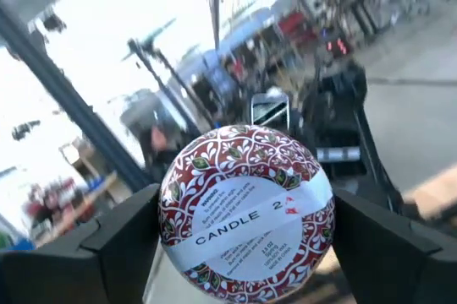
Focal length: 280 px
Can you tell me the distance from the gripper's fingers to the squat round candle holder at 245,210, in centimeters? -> 2.2cm.
